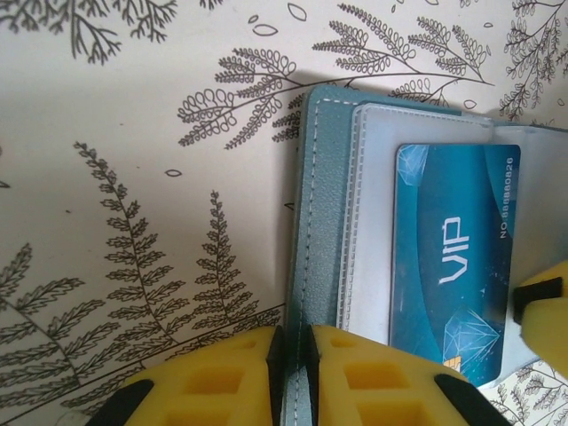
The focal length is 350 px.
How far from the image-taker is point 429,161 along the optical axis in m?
0.098

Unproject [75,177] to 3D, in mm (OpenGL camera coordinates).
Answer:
(-41, 7, -67)

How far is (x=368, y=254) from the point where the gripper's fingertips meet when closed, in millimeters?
31

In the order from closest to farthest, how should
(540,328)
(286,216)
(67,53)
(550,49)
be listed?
(67,53) < (286,216) < (540,328) < (550,49)

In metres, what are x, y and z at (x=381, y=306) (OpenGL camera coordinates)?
(0.027, -0.027, -0.099)

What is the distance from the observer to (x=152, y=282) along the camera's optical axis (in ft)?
0.250

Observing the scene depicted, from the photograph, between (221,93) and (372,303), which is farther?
(372,303)

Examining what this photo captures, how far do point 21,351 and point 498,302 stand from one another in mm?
138

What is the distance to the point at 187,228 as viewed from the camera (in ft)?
0.257

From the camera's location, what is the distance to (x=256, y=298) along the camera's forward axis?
0.292ft

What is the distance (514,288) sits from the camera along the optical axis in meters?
0.131

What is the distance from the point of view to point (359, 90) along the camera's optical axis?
0.294ft

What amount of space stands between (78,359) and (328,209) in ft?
0.214

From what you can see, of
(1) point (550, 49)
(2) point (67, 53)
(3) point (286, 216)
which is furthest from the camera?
(1) point (550, 49)

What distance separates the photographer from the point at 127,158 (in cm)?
7.0

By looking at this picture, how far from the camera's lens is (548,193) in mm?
138

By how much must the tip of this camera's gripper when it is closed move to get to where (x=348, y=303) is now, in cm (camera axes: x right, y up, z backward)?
(1.5, 1.0, -0.1)

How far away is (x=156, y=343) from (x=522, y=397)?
0.178 meters

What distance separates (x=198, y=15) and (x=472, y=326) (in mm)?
123

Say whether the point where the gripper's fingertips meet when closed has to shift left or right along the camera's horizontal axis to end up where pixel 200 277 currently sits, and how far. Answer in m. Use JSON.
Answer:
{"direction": "left", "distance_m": 0.022}

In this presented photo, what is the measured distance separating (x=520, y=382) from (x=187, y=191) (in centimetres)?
17.9

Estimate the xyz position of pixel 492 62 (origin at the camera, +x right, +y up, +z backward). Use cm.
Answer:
(7.2, 5.3, -12.1)

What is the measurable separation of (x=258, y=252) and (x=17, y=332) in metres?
0.051

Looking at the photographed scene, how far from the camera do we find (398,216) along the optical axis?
0.317 feet

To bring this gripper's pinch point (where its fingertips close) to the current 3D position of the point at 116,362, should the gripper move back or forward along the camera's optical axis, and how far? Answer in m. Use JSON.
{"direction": "back", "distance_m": 0.019}

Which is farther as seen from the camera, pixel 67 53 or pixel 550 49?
pixel 550 49
